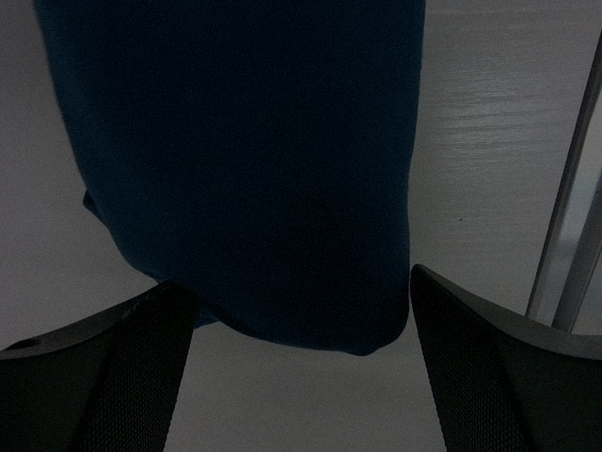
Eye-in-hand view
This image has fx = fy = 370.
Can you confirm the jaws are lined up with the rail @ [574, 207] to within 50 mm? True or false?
False
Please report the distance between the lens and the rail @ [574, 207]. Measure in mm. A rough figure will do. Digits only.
146
